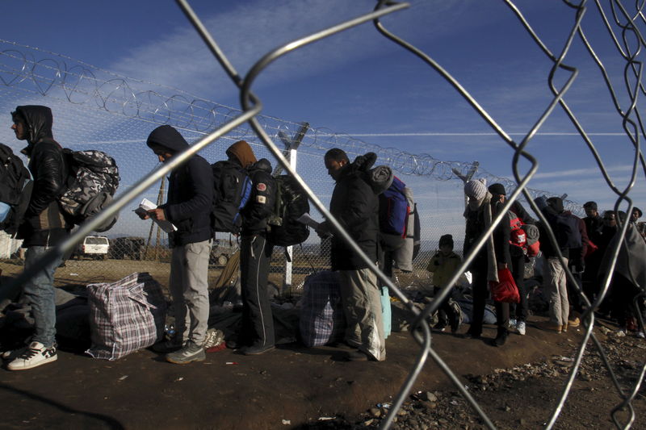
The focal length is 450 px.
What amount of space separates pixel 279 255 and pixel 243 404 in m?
3.72

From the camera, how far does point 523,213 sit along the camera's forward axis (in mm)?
5207

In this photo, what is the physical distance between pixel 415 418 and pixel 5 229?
298 centimetres

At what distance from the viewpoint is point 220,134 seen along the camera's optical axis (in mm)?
664

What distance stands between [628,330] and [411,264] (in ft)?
12.0

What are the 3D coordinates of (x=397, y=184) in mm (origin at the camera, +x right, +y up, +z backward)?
(677, 278, -4098)

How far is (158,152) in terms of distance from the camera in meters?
3.40

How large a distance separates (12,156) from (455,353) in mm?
3866

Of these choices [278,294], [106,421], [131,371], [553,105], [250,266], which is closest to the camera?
[553,105]

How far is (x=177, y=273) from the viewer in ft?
11.4

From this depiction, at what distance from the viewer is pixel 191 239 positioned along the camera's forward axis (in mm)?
3340

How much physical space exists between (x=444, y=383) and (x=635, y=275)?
5.44 ft

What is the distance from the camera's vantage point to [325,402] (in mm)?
2752

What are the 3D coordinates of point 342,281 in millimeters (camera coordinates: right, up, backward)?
(162, -549, -3703)

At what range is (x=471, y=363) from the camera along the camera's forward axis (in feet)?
12.7

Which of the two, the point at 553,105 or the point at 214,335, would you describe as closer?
the point at 553,105

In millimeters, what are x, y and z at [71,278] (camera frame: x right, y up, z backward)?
(-4398, -1115, -7910)

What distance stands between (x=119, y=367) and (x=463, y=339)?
316 centimetres

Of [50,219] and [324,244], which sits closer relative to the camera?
[50,219]

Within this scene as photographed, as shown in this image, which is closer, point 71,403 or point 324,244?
point 71,403

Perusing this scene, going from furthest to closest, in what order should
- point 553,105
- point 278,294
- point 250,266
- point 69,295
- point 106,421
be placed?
point 278,294
point 69,295
point 250,266
point 106,421
point 553,105

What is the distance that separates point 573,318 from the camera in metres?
5.99

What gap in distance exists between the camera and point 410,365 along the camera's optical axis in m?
3.52
